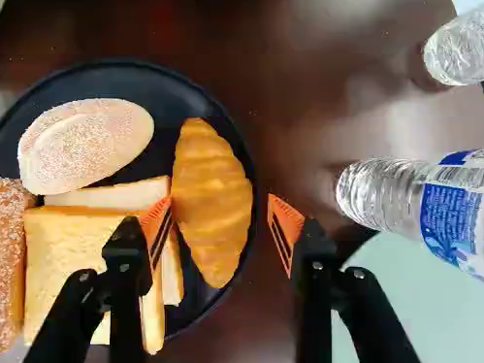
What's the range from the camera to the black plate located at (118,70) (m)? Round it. 0.21 meters.
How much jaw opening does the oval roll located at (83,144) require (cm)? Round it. 6 centimeters.
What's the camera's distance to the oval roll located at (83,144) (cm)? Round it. 17 centimeters.
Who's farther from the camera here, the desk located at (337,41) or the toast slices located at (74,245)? The desk.
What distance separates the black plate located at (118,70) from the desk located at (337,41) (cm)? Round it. 21 centimeters.
